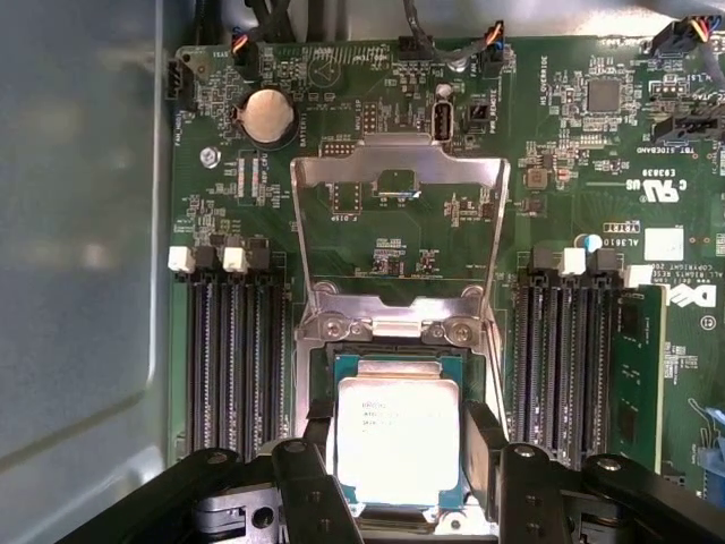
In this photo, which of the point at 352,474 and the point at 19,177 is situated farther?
the point at 352,474

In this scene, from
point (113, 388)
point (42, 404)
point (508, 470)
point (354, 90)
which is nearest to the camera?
point (508, 470)

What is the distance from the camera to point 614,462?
10.3 centimetres

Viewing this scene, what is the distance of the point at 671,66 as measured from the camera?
15.7 centimetres

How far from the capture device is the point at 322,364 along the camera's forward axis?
167 millimetres

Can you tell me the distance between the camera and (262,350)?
17.0 cm

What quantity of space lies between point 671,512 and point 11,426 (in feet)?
0.486

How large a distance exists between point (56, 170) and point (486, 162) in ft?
0.448

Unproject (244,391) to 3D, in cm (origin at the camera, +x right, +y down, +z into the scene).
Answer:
(-4.6, 4.4, 17.1)

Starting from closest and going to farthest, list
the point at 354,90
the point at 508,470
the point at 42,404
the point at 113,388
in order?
the point at 508,470, the point at 42,404, the point at 113,388, the point at 354,90

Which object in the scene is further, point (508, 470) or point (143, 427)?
point (143, 427)

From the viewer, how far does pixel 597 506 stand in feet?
0.311

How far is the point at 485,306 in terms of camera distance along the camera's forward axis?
163 millimetres

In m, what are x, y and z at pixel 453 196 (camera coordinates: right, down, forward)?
(0.033, -0.030, 0.165)

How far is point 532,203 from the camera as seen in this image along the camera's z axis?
6.37 inches

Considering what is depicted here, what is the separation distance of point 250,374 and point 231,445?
0.030m

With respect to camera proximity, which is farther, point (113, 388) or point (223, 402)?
point (223, 402)

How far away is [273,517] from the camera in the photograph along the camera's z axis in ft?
0.323

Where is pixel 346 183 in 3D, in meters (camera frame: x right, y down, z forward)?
(-0.007, -0.036, 0.169)

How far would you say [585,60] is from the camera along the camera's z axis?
160 mm

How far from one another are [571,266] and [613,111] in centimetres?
6.2

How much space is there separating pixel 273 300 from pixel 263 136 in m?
0.061

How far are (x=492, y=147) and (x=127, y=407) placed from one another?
0.160 metres
